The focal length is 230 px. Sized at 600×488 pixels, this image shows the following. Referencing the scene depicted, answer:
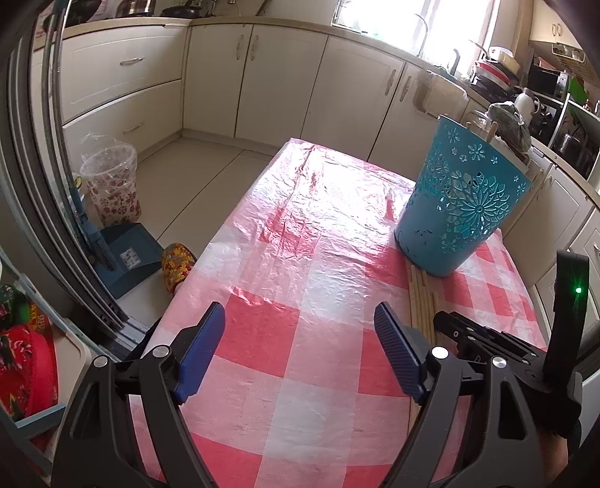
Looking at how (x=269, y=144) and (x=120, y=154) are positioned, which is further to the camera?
(x=269, y=144)

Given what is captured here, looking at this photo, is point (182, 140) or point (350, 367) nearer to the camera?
point (350, 367)

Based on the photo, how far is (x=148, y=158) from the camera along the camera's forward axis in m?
1.010

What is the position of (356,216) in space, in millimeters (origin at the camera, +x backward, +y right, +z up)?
(-285, 73, 35)

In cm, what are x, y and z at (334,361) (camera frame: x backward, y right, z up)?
(-15.3, 2.6, -8.6)

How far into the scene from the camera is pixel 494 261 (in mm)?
308

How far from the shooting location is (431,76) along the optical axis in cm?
66.6

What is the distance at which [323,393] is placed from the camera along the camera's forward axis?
5.25 inches

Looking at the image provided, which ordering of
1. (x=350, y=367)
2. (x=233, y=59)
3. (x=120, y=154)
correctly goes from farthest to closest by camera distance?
(x=233, y=59) > (x=120, y=154) > (x=350, y=367)

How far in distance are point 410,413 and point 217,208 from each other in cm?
89.3

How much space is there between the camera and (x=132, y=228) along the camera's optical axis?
2.210 feet

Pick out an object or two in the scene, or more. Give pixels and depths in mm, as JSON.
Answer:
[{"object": "blue dustpan", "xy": [128, 259], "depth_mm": 595}, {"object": "patterned slipper", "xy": [176, 263], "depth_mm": 546}, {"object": "lined bin", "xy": [113, 184], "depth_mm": 534}, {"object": "blue perforated holder", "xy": [463, 203], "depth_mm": 177}, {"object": "red-and-white checked tablecloth", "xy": [300, 270], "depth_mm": 204}]

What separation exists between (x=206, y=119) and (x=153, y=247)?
862 mm

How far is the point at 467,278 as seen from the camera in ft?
0.847

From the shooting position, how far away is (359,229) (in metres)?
0.267

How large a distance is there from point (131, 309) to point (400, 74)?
4.481 feet

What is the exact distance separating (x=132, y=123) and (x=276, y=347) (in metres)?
1.151

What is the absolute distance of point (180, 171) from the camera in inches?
38.89
